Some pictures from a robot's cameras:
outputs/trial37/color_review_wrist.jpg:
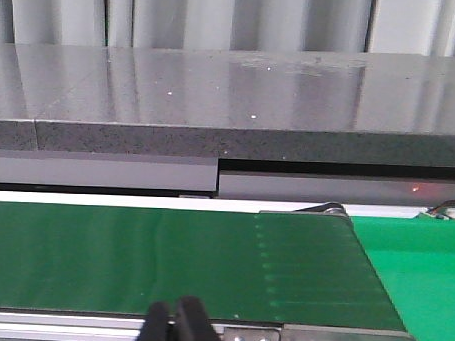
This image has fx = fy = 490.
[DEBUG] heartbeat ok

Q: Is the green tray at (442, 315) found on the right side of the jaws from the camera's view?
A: yes
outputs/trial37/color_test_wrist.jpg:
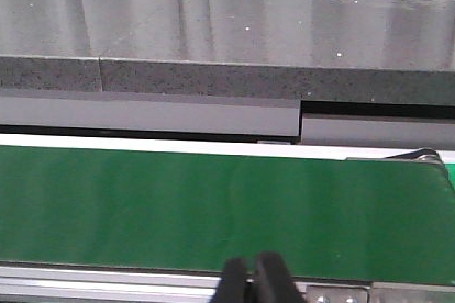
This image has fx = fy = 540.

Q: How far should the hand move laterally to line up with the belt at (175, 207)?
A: 5.3 centimetres left
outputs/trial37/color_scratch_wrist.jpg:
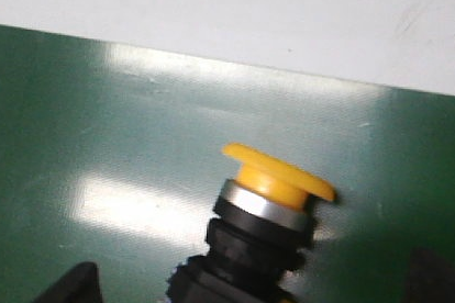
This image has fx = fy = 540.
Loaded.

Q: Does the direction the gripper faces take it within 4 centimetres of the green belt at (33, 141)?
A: no
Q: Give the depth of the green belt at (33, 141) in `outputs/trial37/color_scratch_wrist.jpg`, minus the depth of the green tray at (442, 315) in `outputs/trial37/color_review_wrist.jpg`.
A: -19.8 centimetres
